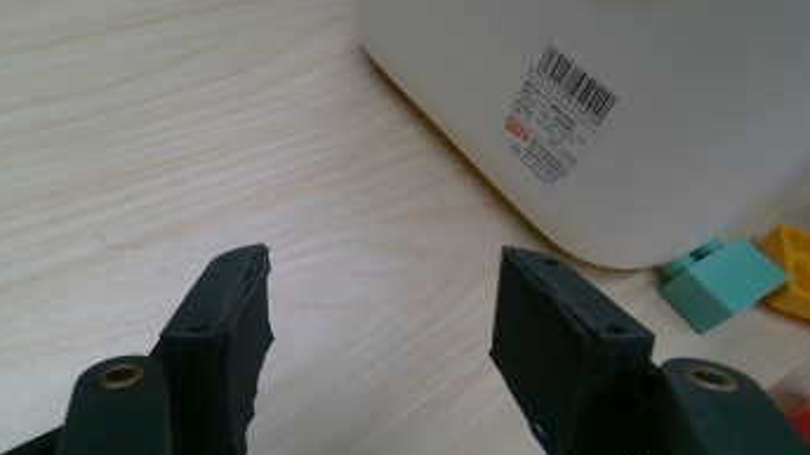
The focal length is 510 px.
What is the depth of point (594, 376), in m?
0.072
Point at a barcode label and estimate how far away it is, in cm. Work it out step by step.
Position in the image: (578, 88)
Edge pixels: (542, 58), (607, 112)
Apparent span = sqrt((607 - 542)**2 + (112 - 58)**2) = 85 px
Actual span ~ 2.3 cm
Depth = focal length * actual span / apparent span = 510 * 2.3 / 85 = 13.8 cm
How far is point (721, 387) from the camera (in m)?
0.066
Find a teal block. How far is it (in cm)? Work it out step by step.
Position in the image: (728, 274)
Edge pixels: (673, 305), (762, 252)
Apparent span = sqrt((762 - 673)**2 + (305 - 252)**2) = 104 px
Actual span ~ 3.5 cm
Depth = focal length * actual span / apparent span = 510 * 3.5 / 104 = 17.2 cm
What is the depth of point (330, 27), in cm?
24.5
